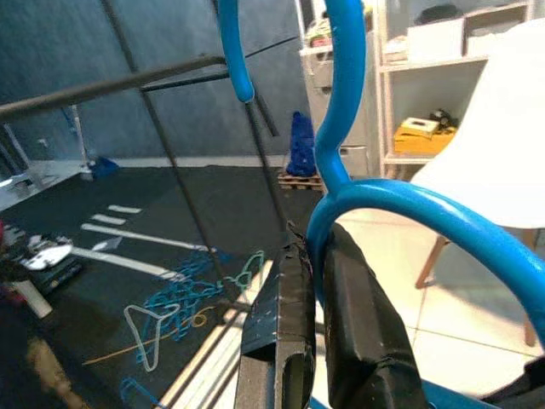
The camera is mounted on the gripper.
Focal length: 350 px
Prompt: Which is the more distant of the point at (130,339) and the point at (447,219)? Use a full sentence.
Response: From the camera's viewpoint, the farther of the point at (130,339) and the point at (447,219) is the point at (130,339).

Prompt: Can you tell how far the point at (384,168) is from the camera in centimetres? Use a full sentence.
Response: The camera is separated from the point at (384,168) by 154.1 cm.

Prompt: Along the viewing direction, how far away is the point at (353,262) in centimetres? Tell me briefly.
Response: The point at (353,262) is at a depth of 7.9 cm.

